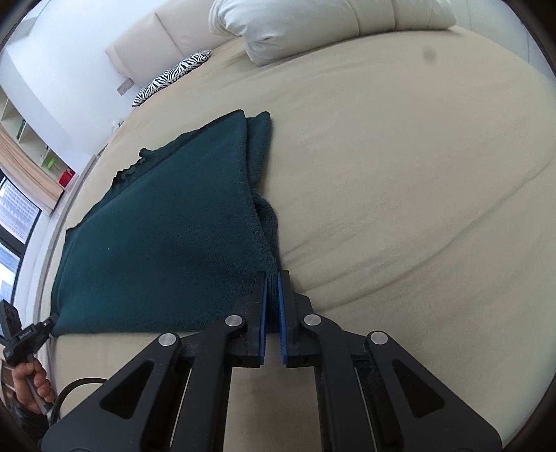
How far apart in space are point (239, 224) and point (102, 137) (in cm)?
222.7

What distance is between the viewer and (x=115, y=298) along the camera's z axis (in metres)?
0.163

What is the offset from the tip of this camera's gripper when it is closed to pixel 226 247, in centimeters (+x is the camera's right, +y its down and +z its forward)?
(-3.3, -1.9, 1.6)

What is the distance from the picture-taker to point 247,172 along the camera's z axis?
0.603 ft

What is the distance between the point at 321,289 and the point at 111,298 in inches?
8.06

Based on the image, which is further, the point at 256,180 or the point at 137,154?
the point at 137,154

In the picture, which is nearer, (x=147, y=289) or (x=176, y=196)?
(x=147, y=289)

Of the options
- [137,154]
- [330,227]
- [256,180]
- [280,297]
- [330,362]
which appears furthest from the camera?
[137,154]

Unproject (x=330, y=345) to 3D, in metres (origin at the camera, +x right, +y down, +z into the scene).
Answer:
(0.020, 0.042, 0.064)

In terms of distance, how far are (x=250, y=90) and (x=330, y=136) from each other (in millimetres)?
229

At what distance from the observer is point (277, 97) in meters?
0.272

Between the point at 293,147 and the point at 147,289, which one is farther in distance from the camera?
the point at 293,147

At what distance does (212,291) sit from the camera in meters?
0.135

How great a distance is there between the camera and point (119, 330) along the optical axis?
0.151 metres

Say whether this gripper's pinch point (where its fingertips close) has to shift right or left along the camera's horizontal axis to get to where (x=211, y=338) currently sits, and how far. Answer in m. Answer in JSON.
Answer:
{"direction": "left", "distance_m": 0.023}

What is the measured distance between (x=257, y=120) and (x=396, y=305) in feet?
0.755

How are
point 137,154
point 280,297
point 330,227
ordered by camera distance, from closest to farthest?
point 280,297, point 330,227, point 137,154

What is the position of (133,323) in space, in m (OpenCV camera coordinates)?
(-0.124, 0.089, 0.145)

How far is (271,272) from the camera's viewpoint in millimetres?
126

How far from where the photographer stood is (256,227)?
14.4 cm

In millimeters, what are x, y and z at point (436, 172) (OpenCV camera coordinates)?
(123, -38, 125)

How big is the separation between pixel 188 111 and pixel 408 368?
0.514m

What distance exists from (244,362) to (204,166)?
191 mm

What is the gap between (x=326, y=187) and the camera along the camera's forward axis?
0.157 m

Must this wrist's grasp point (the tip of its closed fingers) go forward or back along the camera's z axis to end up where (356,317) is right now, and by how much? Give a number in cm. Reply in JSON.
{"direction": "back", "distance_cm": 2.5}

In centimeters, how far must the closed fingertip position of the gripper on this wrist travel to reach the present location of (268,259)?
1.5

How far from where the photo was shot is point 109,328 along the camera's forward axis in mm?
154
